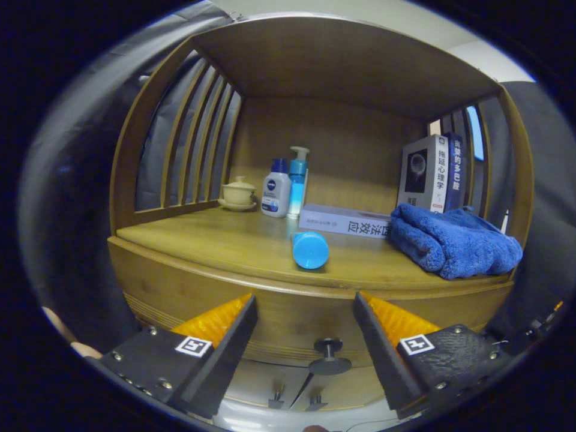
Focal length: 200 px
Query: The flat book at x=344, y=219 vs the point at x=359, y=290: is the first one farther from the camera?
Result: yes
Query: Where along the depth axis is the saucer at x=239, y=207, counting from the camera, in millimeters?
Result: 429 mm
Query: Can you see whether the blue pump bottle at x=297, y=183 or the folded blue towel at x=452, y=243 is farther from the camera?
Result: the blue pump bottle
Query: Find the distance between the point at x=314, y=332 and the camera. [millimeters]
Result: 143 mm
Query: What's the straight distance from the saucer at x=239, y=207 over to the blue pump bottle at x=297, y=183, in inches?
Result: 5.6 in
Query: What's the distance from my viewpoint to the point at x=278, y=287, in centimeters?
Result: 14.5 cm
